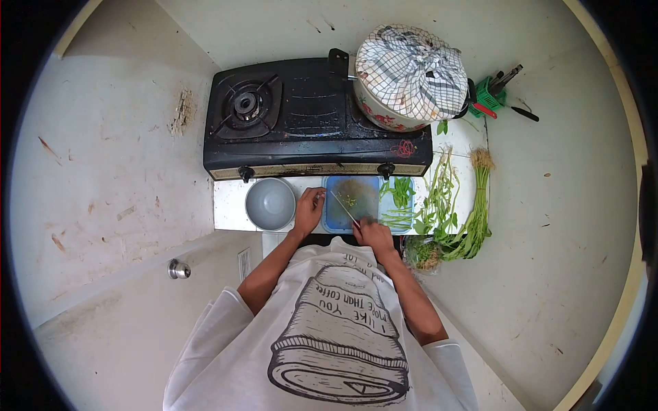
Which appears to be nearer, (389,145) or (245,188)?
(389,145)

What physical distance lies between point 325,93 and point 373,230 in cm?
41.4

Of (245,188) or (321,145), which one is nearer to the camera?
(321,145)

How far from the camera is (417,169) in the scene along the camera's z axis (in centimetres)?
62.2

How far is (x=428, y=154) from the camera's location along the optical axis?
56.5cm

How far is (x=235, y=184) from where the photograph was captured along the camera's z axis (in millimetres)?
682

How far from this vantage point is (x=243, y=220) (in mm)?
701

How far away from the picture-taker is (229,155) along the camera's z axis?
0.553 meters

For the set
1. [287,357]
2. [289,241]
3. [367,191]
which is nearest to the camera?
[287,357]

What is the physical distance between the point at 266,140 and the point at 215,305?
44.5cm

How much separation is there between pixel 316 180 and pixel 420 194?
0.363m

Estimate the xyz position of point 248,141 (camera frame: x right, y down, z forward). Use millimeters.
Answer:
(-245, -207, 548)

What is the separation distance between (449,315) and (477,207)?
61.7cm

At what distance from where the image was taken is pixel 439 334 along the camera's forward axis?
0.366m

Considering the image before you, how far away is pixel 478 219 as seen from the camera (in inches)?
26.36

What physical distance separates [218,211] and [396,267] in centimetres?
62.4

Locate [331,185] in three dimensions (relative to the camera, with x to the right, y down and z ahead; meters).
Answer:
(-0.008, -0.087, 0.662)

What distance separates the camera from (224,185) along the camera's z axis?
27.04 inches

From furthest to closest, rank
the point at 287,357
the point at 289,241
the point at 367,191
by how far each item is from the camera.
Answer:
the point at 367,191, the point at 289,241, the point at 287,357

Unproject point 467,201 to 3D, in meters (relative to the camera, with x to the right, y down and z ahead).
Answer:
(0.517, -0.044, 0.701)

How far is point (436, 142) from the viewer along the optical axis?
0.686 m

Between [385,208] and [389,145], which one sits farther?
[385,208]

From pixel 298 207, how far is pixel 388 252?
0.274 m
